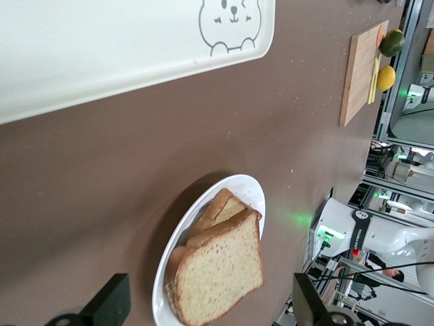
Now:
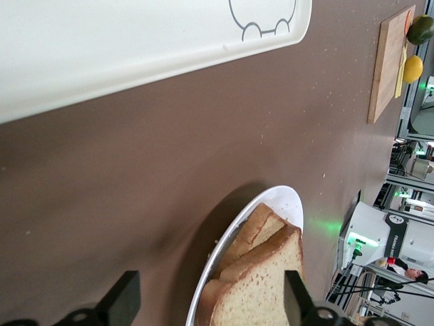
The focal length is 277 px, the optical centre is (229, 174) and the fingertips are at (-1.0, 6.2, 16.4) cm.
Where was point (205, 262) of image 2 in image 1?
[173, 231]
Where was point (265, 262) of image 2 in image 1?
[224, 235]
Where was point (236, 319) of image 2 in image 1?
[198, 278]
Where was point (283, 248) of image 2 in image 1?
[241, 226]
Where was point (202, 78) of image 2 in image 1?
[174, 86]
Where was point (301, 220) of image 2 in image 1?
[263, 206]
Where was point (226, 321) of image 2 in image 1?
[189, 278]
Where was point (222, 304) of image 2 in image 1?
[186, 264]
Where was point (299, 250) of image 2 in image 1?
[256, 228]
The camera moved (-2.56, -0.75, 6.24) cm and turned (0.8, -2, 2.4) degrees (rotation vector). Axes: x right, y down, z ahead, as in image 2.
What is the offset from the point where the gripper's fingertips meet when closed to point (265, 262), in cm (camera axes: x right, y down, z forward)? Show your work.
Same point in image 1: (224, 235)
Lens distortion: small
Corrected for the turn = (224, 235) rotated by (-0.8, 2, -2.4) degrees = (236, 239)
Shift in x = 236 − 265 = -29 px
Pixels from centre = 236 − 229 = 7 px
Depth = (focal length × move right − pixels from centre × move ahead) ÷ shift = (277 × (-2.56) − 7 × 6.24) ÷ (-29) = (-709.12 − 43.68) ÷ (-29) = -752.8 ÷ (-29) = 26.0 cm
Right of the camera = (x − centre x) × depth ÷ focal length = (265 − 229) × 26.0 ÷ 277 = 3.4 cm
Down from the camera = (y − centre y) × depth ÷ focal length = (262 − 174) × 26.0 ÷ 277 = 8.3 cm
From the fingertips = (right, down, depth) − fingertips = (3.4, 8.3, 26.0) − (-1.0, 6.2, 16.4) = (4.4, 2.1, 9.6) cm
Between the fingers? no
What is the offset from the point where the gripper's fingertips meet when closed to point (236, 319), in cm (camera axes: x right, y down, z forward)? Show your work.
Same point in image 1: (198, 278)
Lens distortion: small
Corrected for the turn = (198, 278) rotated by (-0.8, 2, -2.4) degrees = (212, 283)
Shift in y = 283 − 319 = -36 px
Pixels from centre = 283 − 174 = 109 px
Depth = (focal length × move down − pixels from centre × move ahead) ÷ shift = (277 × (-0.75) − 109 × 6.24) ÷ (-36) = (-207.75 − 680.16) ÷ (-36) = -887.91 ÷ (-36) = 24.7 cm
Right of the camera ≈ 0.7 cm
Down from the camera ≈ 13.1 cm
From the fingertips = (right, down, depth) − fingertips = (0.7, 13.1, 24.7) − (-1.0, 6.2, 16.4) = (1.7, 6.9, 8.3) cm
Between the fingers? no
